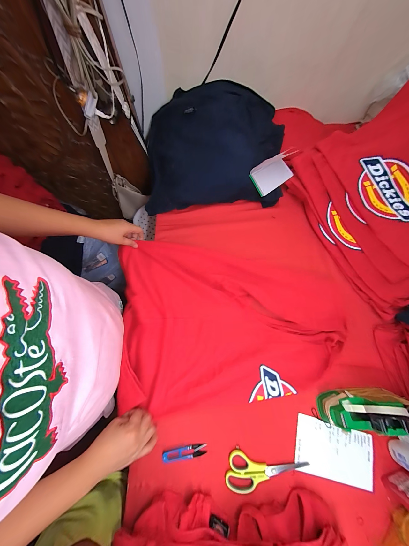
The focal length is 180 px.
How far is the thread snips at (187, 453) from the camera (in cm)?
42.4
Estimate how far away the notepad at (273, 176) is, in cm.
56.3
